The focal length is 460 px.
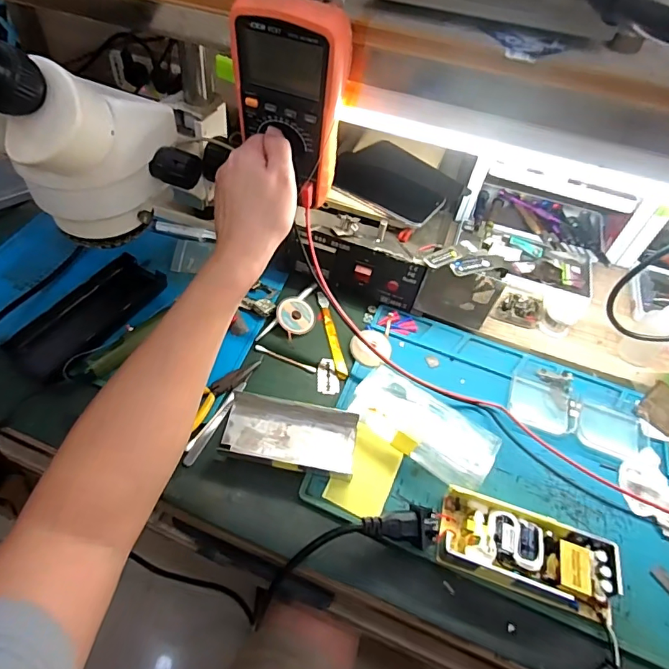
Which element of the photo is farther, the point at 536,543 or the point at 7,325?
the point at 7,325

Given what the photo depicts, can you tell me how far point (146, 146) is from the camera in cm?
36.2

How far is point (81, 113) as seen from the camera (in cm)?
28.0

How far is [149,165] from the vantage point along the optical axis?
14.85 inches

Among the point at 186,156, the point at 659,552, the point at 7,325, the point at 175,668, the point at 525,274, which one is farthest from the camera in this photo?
the point at 175,668

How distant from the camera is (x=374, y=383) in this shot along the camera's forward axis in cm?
46.5

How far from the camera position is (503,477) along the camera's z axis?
0.449 m

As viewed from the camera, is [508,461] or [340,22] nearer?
[340,22]

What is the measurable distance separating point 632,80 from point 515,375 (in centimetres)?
28.8

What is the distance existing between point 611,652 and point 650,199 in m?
0.482

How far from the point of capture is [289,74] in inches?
13.42

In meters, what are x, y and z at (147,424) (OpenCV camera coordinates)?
(-0.132, 0.062, 0.321)

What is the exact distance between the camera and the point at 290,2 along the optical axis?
1.014ft

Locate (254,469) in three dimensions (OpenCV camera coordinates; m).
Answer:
(-0.074, 0.120, 0.427)

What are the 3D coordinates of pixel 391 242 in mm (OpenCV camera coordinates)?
(61, -103, 505)

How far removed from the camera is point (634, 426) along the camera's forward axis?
1.611ft

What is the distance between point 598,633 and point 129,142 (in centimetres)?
51.6

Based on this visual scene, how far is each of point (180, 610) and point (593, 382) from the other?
917mm

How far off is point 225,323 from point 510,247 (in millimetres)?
459

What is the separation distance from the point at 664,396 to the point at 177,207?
61.9cm

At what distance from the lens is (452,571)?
398 millimetres

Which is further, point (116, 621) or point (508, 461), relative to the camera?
point (116, 621)

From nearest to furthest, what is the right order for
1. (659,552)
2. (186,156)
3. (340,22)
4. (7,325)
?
(340,22)
(186,156)
(659,552)
(7,325)
